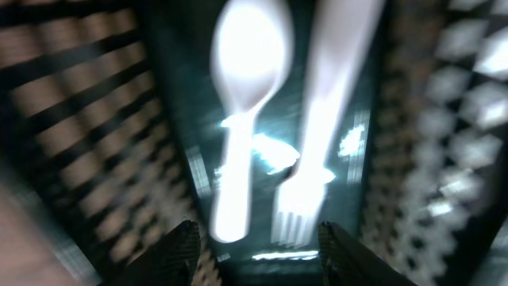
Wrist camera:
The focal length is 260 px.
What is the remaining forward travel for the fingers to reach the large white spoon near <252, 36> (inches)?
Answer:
2.0 inches.
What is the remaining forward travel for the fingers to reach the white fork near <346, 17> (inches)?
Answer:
1.8 inches.
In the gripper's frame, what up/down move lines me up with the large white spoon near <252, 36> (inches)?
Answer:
Up by 2.5 inches.
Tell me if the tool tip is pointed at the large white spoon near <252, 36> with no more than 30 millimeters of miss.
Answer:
No.
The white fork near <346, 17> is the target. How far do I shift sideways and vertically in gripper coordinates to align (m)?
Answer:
Right by 0.038 meters / up by 0.073 meters.
